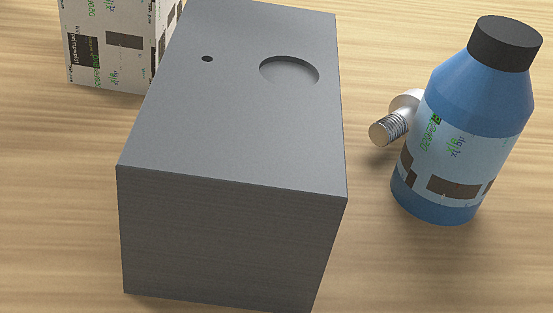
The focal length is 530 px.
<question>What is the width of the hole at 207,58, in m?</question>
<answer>~0.005 metres</answer>
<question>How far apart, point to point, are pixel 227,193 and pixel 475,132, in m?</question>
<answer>~0.129 metres</answer>
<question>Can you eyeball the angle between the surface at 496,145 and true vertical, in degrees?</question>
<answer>~0 deg</answer>
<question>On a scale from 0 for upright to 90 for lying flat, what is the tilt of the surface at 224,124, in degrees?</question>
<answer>~90 deg</answer>
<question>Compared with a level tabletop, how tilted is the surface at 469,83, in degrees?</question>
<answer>~59 deg</answer>
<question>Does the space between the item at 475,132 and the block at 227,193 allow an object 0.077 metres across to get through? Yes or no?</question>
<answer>no</answer>
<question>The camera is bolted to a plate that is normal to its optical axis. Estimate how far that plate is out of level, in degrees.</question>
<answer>~50 deg</answer>
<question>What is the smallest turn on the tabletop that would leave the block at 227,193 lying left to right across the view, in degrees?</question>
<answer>~87 deg</answer>
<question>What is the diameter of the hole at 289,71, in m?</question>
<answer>~0.028 metres</answer>
